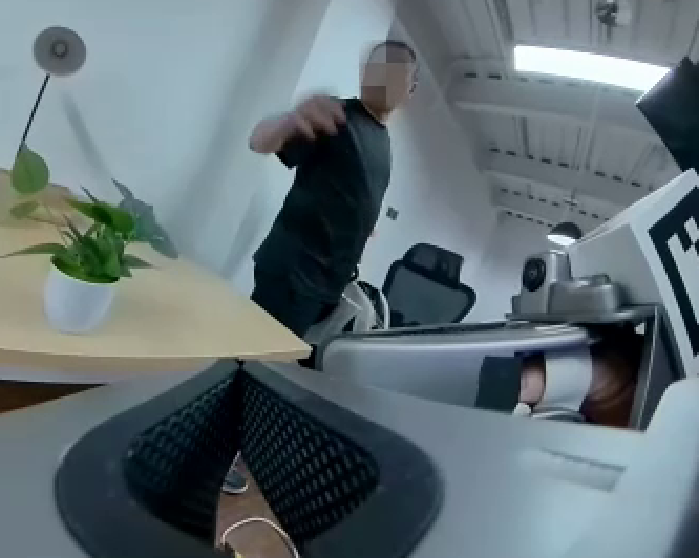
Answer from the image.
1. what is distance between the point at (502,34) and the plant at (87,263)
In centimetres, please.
353.3 cm
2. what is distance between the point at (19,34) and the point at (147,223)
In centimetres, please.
102.5 cm
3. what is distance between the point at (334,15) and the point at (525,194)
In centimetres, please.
512.7 cm
